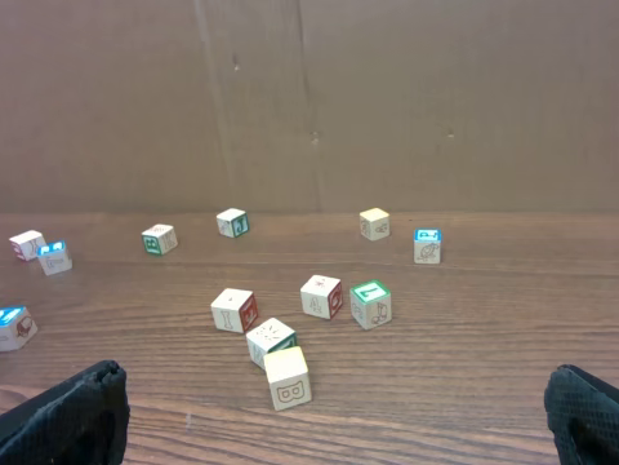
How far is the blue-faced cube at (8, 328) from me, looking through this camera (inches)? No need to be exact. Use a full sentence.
The estimated depth of the blue-faced cube at (8, 328) from the camera is 15 inches.
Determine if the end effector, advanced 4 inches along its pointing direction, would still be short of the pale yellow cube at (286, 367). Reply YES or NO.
YES
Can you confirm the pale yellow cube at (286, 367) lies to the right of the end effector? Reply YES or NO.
NO
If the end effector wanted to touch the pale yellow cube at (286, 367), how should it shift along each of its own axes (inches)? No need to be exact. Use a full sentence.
The hand-frame displacement from the fingertips to the pale yellow cube at (286, 367) is 2 inches to the left, 6 inches down and 7 inches forward.
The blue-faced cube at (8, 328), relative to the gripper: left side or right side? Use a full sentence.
To grasp the blue-faced cube at (8, 328), the jaws have to slide left.
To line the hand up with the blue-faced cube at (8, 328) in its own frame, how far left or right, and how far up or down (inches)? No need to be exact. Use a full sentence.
The alignment correction needed for the blue-faced cube at (8, 328) in the gripper's frame is 13 inches to the left and 7 inches down.
